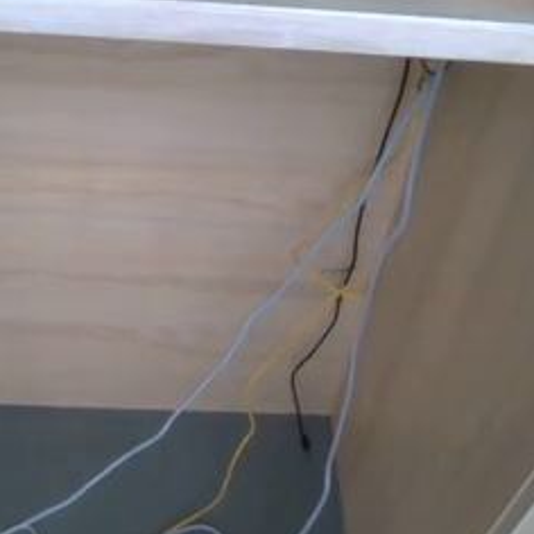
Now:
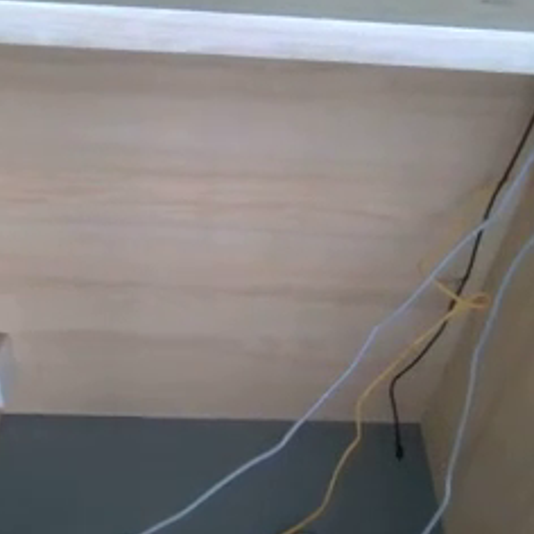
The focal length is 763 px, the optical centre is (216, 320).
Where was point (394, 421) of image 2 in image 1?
[296, 413]
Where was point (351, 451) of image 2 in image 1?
[247, 442]
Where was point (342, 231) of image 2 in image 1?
[224, 220]
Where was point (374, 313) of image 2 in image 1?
[268, 303]
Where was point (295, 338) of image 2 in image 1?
[192, 328]
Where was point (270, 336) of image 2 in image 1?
[166, 325]
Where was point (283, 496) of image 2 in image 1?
[184, 486]
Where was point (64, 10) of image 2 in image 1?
out of view
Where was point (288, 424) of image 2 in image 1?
[196, 415]
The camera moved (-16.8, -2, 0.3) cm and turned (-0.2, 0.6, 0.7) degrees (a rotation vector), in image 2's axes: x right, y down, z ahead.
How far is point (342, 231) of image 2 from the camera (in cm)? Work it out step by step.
In image 1: (224, 220)
Lens distortion: small
With the camera's turn undone = (224, 220) rotated by (0.2, -0.6, -0.7) degrees = (215, 217)
Parallax in x = 215 - 342 = -127 px
Pixels from centre = 215 - 216 = -1 px
Depth = (focal length * move right - pixels from centre * move ahead) / parallax = (763 * (-16.8) - (-1) * 0.3) / (-127) = (-12818.4 - (-0.3)) / (-127) = -12818.1 / (-127) = 100.9 cm
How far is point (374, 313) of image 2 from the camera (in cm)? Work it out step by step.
In image 1: (268, 303)
Lens distortion: small
With the camera's turn undone = (268, 303) rotated by (0.2, -0.6, -0.7) degrees = (260, 300)
Parallax in x = 260 - 374 = -114 px
Pixels from centre = 260 - 216 = 44 px
Depth = (focal length * move right - pixels from centre * move ahead) / parallax = (763 * (-16.8) - 44 * 0.3) / (-114) = (-12818.4 - 13.2) / (-114) = -12831.6 / (-114) = 112.6 cm
